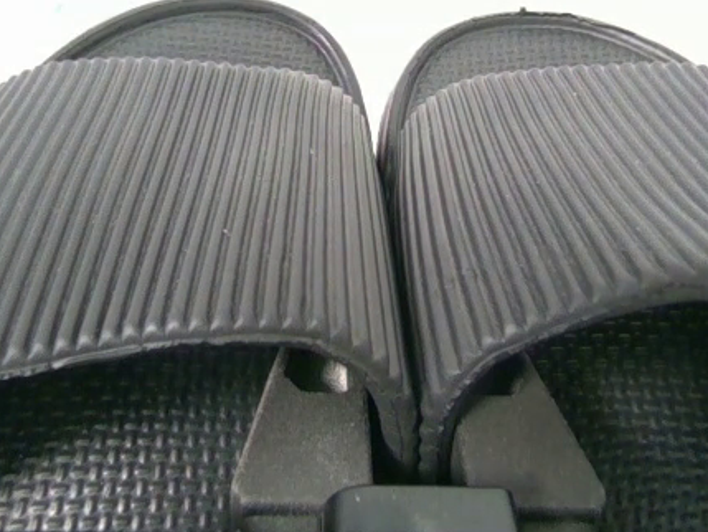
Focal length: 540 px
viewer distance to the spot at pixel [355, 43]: 0.311 metres
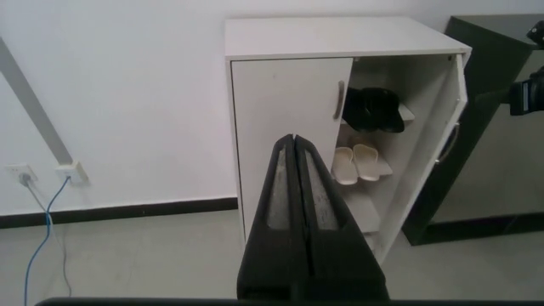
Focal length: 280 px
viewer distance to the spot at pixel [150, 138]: 0.888 metres
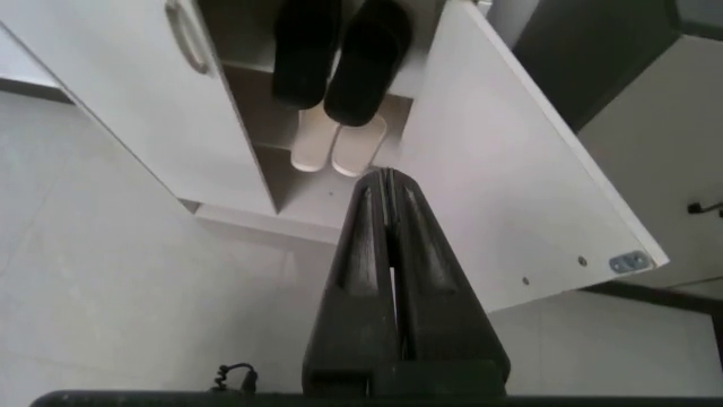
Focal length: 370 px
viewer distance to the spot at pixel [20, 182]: 1.055 metres
